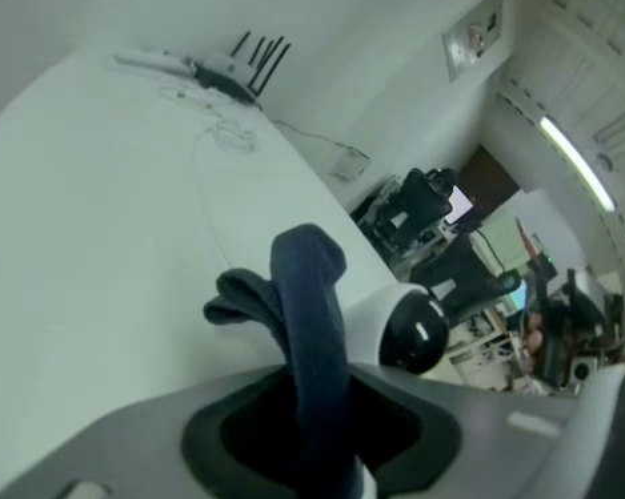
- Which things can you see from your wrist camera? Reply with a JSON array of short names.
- ["cloth", "white table", "router with antennas", "white cable", "office chairs", "ceiling light", "monitor", "white object with a glossy black front"]
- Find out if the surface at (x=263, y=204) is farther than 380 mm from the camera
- No
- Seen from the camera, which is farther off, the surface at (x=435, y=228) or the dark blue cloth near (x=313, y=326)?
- It would be the surface at (x=435, y=228).
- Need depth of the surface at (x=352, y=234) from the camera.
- Roughly 392 mm.
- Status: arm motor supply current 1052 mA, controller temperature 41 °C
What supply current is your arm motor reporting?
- 1052 mA
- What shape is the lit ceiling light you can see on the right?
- It is a long, thin, straight strip.
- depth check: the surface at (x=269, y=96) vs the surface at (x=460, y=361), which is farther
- The surface at (x=460, y=361) is further away.
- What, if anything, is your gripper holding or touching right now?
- A dark blue cloth
